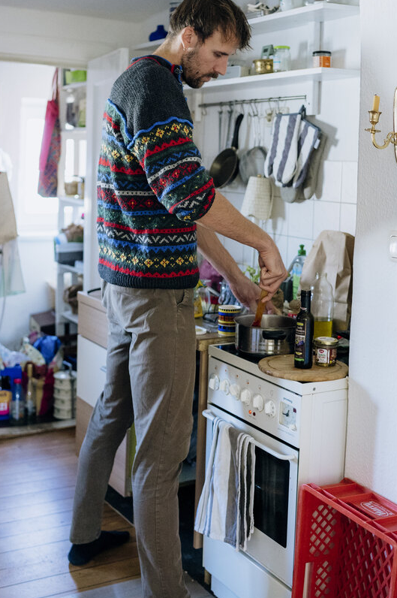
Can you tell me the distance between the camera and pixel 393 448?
180 cm

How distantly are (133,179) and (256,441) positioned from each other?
78 centimetres

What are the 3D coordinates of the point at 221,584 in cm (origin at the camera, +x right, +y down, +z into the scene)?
(7, 88, 226)

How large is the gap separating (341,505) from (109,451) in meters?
0.83

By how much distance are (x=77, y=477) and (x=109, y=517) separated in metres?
0.57

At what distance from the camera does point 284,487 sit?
1.93 metres

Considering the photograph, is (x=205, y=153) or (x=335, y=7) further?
(x=205, y=153)

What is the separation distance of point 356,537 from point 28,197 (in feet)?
12.9

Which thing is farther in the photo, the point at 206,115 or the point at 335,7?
the point at 206,115

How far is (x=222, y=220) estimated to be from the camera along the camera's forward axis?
1881 mm

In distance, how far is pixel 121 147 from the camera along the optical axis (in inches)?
75.1

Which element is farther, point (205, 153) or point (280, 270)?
point (205, 153)

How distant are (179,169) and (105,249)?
429 millimetres

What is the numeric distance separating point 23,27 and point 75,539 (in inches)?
94.6

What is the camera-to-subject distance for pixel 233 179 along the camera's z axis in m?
3.11

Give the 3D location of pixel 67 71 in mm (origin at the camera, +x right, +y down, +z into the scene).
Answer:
(-747, -1290, 4143)

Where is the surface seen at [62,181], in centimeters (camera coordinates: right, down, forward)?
(-83, -72, 444)

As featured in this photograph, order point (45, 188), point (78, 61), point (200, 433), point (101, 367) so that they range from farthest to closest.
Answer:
point (45, 188)
point (78, 61)
point (101, 367)
point (200, 433)

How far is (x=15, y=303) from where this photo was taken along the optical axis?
5.01 m

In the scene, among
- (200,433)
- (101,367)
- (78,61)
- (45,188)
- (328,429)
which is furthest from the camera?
(45,188)

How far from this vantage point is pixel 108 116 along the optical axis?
6.40 ft

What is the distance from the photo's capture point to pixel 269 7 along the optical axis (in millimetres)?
2771

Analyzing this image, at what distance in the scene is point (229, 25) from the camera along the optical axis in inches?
74.6
